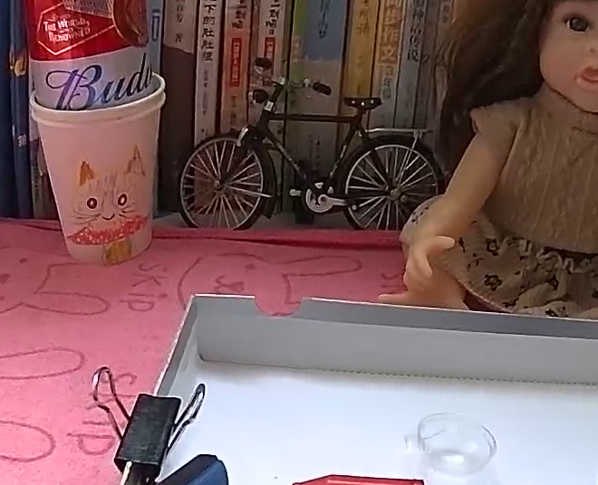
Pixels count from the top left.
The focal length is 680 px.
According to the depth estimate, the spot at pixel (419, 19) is forty-two centimetres from the camera.
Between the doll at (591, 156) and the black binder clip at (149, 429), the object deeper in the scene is the doll.
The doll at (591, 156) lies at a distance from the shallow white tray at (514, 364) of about thirteen centimetres.
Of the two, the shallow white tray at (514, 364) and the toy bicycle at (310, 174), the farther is the toy bicycle.
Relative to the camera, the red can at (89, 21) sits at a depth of thirty-two centimetres.
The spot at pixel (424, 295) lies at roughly thirty-three centimetres from the camera.
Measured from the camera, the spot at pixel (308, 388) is twenty-nine centimetres away.
